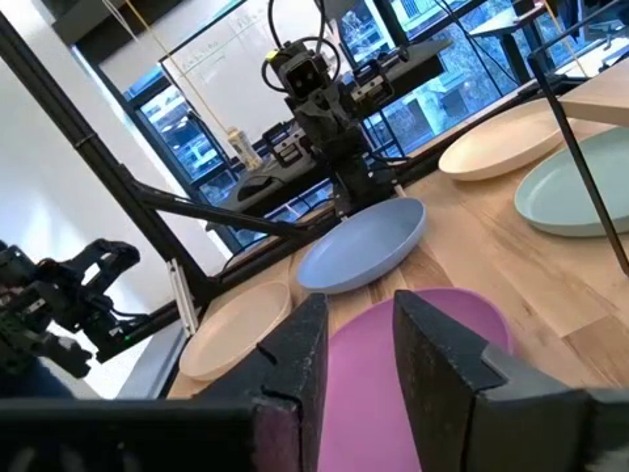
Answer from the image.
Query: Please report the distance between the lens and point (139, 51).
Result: 3257 millimetres
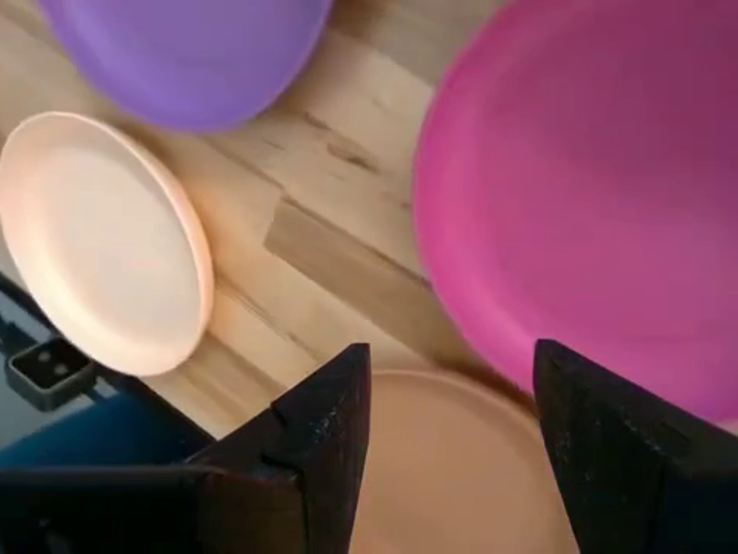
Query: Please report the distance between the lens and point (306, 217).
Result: 290 millimetres
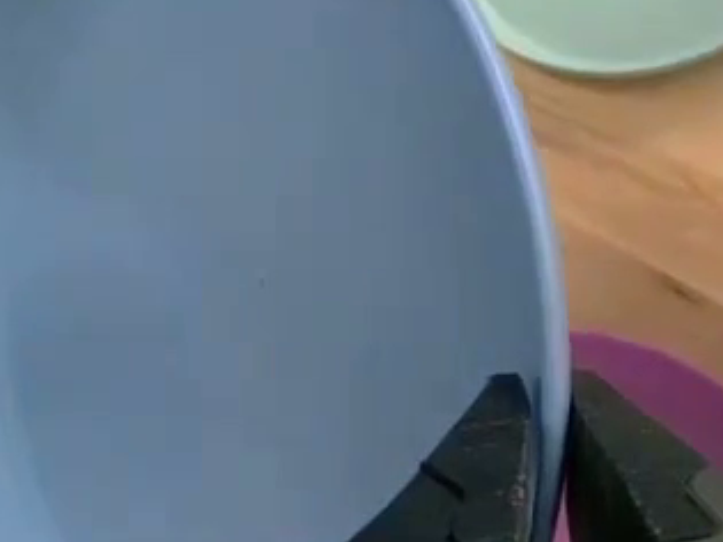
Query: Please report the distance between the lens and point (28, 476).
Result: 204 millimetres
